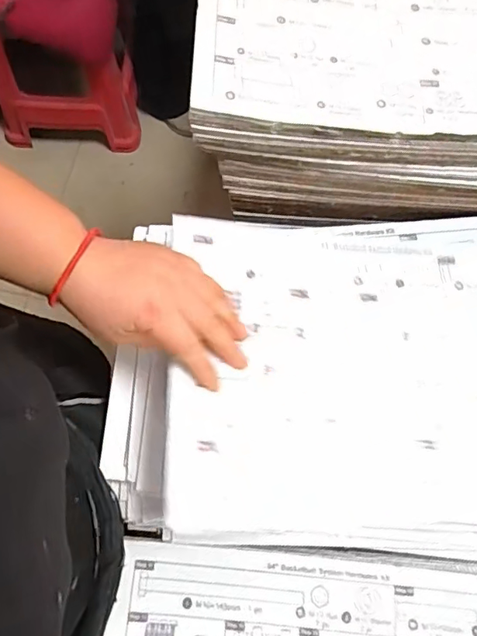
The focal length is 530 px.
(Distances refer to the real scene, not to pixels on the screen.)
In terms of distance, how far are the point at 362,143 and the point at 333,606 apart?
421mm

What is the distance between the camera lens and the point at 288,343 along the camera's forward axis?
0.45 m

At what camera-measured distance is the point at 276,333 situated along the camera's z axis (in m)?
0.45

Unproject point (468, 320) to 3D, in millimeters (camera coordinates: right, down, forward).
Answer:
(211, -1, 500)

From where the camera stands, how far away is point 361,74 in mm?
460

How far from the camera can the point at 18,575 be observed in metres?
0.23

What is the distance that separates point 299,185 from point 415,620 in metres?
0.42

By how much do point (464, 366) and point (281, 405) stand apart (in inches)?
6.97

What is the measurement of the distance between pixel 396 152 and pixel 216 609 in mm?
446

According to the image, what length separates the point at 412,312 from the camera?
0.49 m

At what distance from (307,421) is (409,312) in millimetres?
142

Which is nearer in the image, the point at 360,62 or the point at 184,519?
the point at 184,519

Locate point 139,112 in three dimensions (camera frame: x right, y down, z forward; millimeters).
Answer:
(-294, -613, 1504)

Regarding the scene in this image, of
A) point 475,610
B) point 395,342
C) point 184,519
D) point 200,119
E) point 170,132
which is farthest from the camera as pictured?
point 170,132

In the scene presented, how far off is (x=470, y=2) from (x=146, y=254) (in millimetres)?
408

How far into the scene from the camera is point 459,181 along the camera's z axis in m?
0.51

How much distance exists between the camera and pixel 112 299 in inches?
14.24

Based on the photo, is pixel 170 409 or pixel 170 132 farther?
pixel 170 132

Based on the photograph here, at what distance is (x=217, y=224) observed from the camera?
0.46m

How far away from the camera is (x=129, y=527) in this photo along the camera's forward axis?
53.9 cm

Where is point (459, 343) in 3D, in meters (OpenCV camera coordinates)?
(0.199, 0.019, 0.493)

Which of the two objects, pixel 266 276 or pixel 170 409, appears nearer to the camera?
pixel 170 409

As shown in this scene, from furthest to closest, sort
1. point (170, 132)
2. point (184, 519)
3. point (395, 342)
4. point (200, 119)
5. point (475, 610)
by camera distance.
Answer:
point (170, 132)
point (475, 610)
point (395, 342)
point (200, 119)
point (184, 519)
